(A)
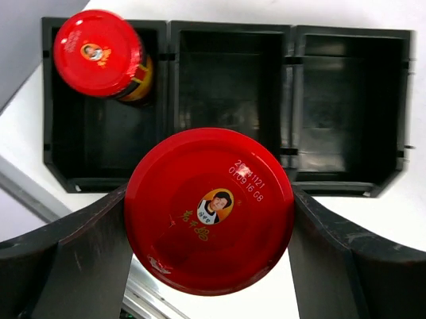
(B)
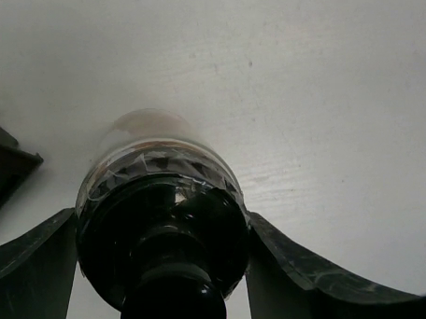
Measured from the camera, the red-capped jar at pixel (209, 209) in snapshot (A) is 11.9 cm away.
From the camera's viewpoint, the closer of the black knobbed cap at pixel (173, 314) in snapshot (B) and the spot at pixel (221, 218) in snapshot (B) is the black knobbed cap at pixel (173, 314) in snapshot (B).
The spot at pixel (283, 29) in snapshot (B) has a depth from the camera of 25.1 cm.
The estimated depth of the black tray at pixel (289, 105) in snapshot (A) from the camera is 30.1 cm.
